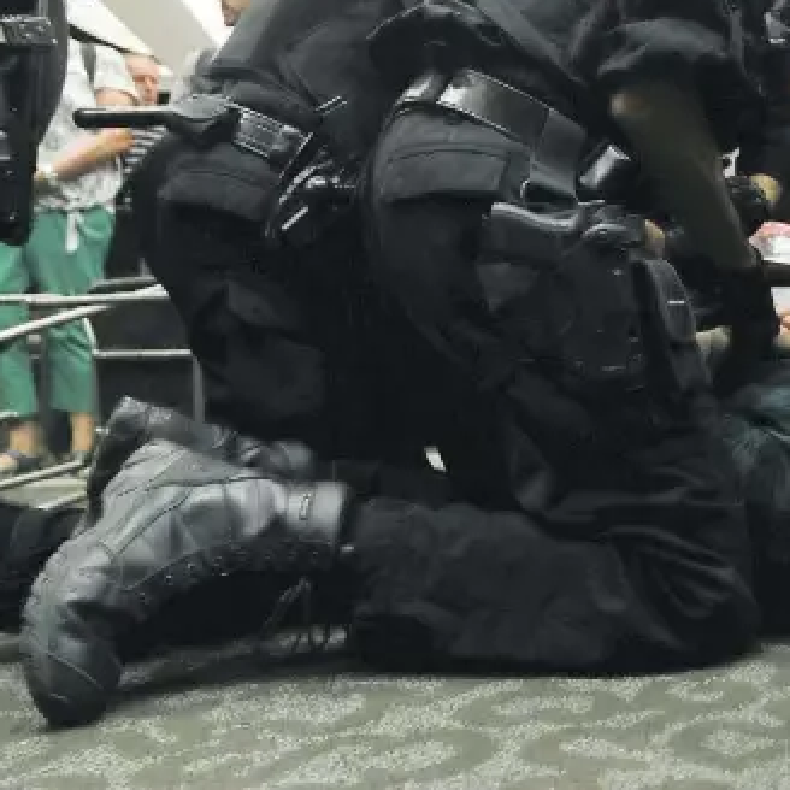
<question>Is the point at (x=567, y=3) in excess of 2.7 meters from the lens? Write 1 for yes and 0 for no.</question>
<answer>0</answer>
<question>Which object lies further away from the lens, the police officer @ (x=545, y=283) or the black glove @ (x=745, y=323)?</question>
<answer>black glove</answer>
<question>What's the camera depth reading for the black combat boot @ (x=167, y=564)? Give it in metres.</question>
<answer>1.55</answer>
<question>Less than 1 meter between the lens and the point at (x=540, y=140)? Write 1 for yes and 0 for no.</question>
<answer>0</answer>
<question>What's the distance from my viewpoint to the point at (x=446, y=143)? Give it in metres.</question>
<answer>1.61</answer>
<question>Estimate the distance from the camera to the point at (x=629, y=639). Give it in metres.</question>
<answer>1.61</answer>
